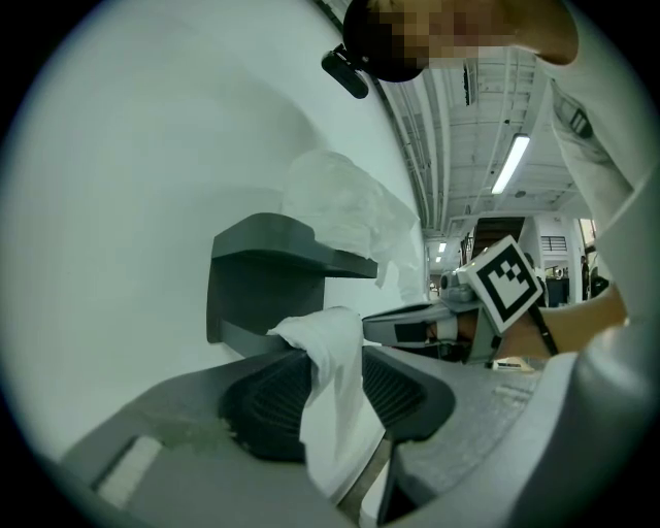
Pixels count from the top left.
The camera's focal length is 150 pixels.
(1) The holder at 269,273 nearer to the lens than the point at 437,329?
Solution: No
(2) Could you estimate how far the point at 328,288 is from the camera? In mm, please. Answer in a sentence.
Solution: Relative to the camera, the point at 328,288 sits at a depth of 270 mm.
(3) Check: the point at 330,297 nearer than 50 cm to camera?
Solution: Yes
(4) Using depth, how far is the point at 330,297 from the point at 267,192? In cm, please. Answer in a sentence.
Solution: The estimated distance from the point at 267,192 to the point at 330,297 is 19.4 cm.
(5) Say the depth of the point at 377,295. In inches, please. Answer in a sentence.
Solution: From where the picture was taken, the point at 377,295 is about 18.8 in away.
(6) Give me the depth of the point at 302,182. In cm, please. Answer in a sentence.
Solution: The point at 302,182 lies at roughly 12.8 cm from the camera.
